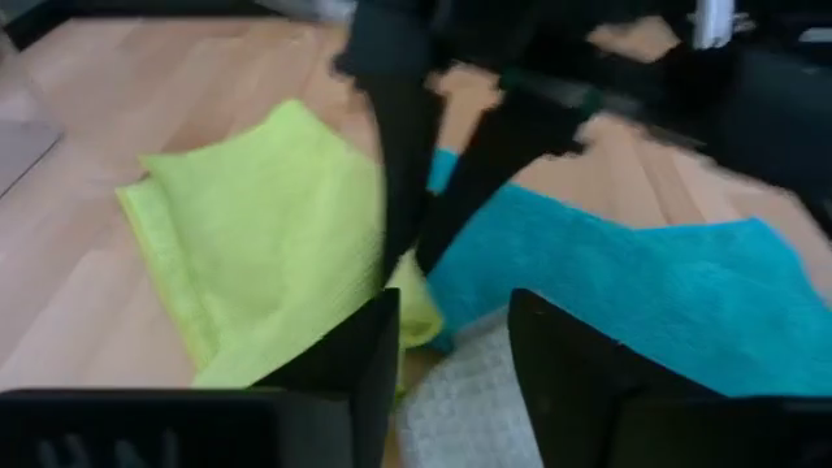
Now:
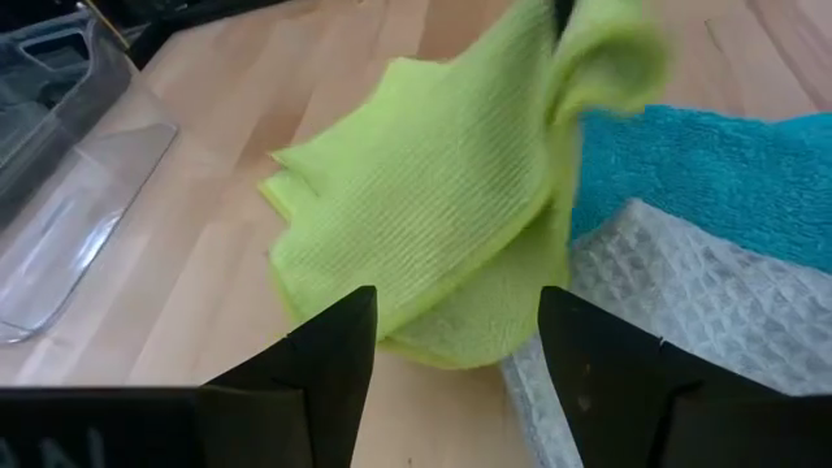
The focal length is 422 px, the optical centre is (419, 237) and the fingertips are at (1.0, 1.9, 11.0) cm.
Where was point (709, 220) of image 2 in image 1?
[587, 310]
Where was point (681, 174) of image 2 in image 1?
[569, 265]
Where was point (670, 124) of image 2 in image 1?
[563, 219]
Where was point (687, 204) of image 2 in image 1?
[571, 294]
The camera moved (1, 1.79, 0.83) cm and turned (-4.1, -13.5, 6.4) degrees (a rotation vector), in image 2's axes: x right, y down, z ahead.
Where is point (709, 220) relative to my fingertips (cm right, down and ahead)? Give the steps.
Match in image 1: (587, 310)
Lens distortion: small
Corrected for the turn = (587, 310) rotated by (4.1, 13.5, -6.4) degrees = (721, 259)
Parallax in y = 259 - 220 = 39 px
Pixels from centre = 259 - 237 = 22 px
Depth = (focal length * move down - pixels from centre * move ahead) / parallax = (422 * 1.79 - 22 * 0.83) / 39 = (755.38 - 18.26) / 39 = 737.12 / 39 = 18.9 cm
Right of the camera = (x - centre x) * depth / focal length = (709 - 419) * 18.9 / 422 = 13.0 cm
Down from the camera = (y - centre y) * depth / focal length = (220 - 237) * 18.9 / 422 = -0.8 cm
Offset = (right, down, depth) - fingertips = (13.0, -0.8, 18.9) - (1.0, 1.9, 11.0) = (12.0, -2.7, 7.9) cm
If I closed now, would that point be between the fingertips? no
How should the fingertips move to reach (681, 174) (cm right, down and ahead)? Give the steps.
Match in image 1: (569, 265)
Lens distortion: small
Corrected for the turn = (569, 265) rotated by (4.1, 13.5, -6.4) degrees = (694, 211)
Parallax in y = 211 - 174 = 37 px
Pixels from centre = 211 - 237 = -26 px
Depth = (focal length * move down - pixels from centre * move ahead) / parallax = (422 * 1.79 - (-26) * 0.83) / 37 = (755.38 - (-21.58)) / 37 = 776.96 / 37 = 21.0 cm
Right of the camera: about 13.2 cm
Down from the camera: about -3.2 cm
Offset = (right, down, depth) - fingertips = (13.2, -3.2, 21.0) - (1.0, 1.9, 11.0) = (12.2, -5.1, 10.0) cm
If I closed now, would that point be between the fingertips? no
